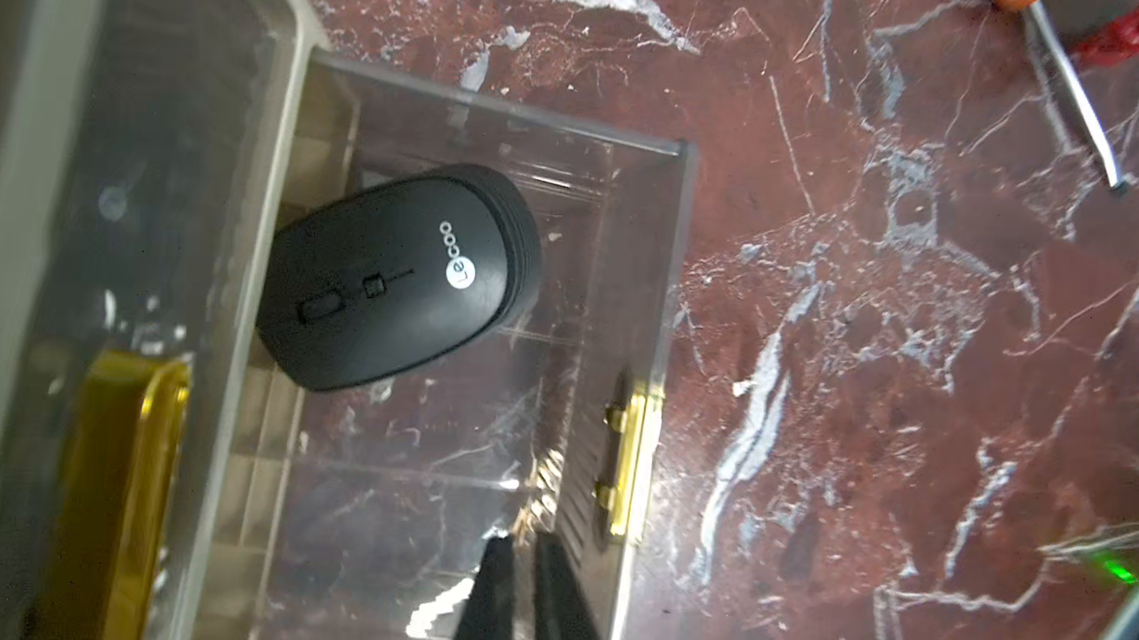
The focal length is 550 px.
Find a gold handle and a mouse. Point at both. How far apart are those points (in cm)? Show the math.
Gold handle: pixel (131, 406), depth ≈ 7.8 cm
Mouse: pixel (402, 268), depth ≈ 17.4 cm
Gap across the image ≈ 2.3 cm
Depth gap = 17.4 - 7.8 = 9.6 cm
Straight-line distance = sqrt(gap across the image^2 + depth gap^2) = sqrt(2.3^2 + 9.6^2) = 9.9 cm
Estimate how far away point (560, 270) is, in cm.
22.7
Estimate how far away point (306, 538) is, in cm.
21.0
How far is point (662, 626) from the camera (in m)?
0.23
